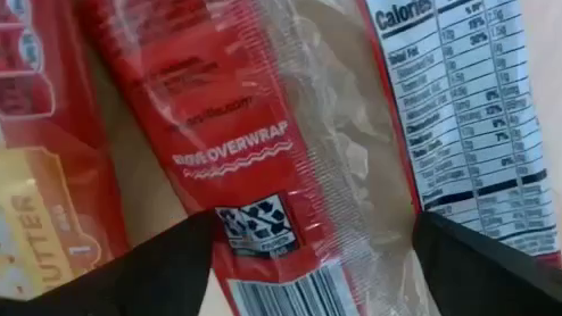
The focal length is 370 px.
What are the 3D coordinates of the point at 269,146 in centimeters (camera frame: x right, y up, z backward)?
(-0.3, 0.3, -9.1)

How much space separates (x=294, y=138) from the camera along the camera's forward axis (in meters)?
0.09

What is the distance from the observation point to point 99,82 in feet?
0.31

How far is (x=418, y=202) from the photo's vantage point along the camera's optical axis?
103 millimetres

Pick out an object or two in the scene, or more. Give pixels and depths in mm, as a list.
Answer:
- nutrition panel [461, 107]: 94 mm
- barcode [297, 309]: 105 mm

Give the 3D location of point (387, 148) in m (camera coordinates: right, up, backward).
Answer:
(0.028, 0.003, -0.098)

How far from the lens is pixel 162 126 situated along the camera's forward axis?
92 mm

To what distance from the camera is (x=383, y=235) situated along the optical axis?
105mm

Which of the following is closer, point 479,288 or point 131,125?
point 479,288

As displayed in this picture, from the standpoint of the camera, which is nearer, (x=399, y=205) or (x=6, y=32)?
(x=6, y=32)

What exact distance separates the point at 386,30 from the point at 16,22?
82mm

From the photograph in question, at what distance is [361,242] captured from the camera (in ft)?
0.34

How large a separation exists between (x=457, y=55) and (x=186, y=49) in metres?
0.07

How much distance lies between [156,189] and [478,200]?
9.0 cm

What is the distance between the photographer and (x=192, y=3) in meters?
0.08

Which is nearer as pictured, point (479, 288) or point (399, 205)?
point (479, 288)

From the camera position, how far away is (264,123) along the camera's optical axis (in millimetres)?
90

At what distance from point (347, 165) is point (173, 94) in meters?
0.05
